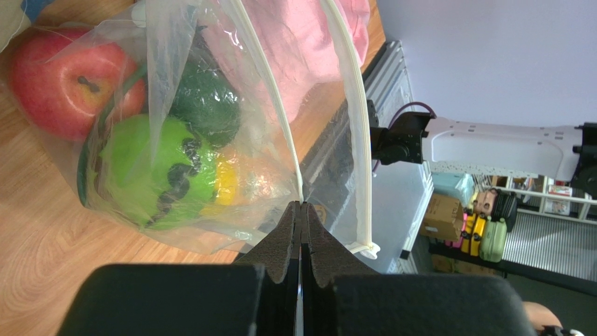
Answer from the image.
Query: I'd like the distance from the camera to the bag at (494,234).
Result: 3.83m.
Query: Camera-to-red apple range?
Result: 0.18m.
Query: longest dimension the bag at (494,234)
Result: 0.53m.
